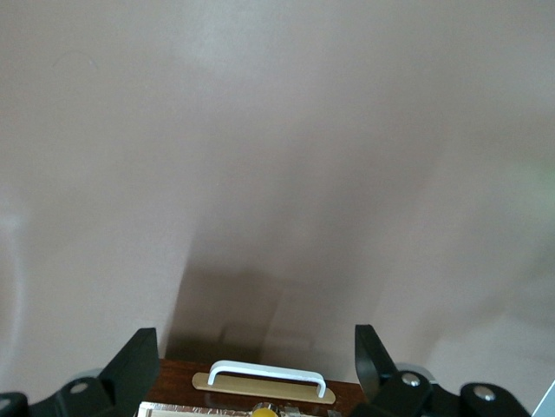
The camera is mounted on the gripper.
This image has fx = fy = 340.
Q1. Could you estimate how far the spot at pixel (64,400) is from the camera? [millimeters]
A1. 98 millimeters

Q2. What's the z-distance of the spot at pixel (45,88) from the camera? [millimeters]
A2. 442 millimeters

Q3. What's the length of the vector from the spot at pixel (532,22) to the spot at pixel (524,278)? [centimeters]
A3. 45.2 centimeters

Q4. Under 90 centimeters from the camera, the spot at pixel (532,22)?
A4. yes

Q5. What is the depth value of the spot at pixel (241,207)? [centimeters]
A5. 53.1 centimeters

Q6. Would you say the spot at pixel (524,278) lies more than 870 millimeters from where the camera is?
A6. no

